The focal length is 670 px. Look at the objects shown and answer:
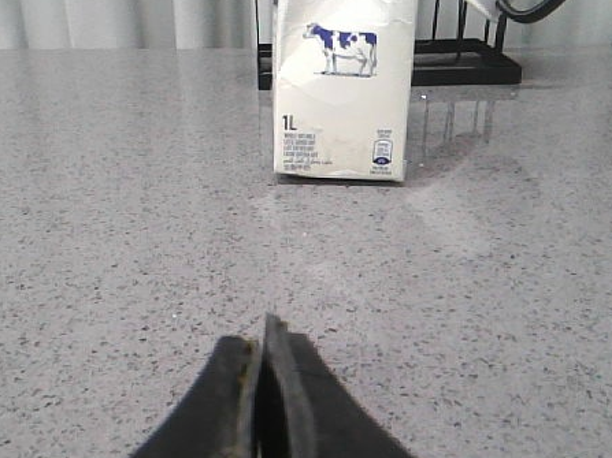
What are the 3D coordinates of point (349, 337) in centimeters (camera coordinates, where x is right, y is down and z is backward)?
(1.6, 4.1, -25.5)

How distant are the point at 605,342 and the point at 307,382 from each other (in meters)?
0.19

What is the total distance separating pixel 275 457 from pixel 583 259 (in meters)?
0.25

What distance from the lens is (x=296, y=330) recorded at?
25.8cm

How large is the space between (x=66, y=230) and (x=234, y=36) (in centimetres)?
47.2

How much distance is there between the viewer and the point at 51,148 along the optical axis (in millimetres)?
445

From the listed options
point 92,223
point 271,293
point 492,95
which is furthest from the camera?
point 492,95

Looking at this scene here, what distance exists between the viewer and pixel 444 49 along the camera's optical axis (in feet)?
2.21

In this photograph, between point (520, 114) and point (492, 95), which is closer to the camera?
point (520, 114)

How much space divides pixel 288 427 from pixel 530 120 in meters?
0.45

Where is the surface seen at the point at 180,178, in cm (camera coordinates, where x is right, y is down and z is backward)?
(-7.5, -3.0, -39.7)

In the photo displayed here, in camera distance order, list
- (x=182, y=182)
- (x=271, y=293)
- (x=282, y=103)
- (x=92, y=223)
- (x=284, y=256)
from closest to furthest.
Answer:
(x=271, y=293) → (x=284, y=256) → (x=92, y=223) → (x=282, y=103) → (x=182, y=182)

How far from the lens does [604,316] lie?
0.883 ft

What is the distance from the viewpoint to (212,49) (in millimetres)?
741

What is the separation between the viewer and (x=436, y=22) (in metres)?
0.72

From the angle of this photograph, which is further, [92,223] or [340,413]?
[92,223]

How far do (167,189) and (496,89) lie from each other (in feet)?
1.06

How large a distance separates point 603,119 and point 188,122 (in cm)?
29.9

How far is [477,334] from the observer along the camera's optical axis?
0.845 ft

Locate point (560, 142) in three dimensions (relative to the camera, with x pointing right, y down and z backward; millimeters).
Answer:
(165, -56, -452)

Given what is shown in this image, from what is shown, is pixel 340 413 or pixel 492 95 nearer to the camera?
pixel 340 413

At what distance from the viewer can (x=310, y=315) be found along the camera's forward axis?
0.27 metres

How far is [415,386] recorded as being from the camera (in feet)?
0.75
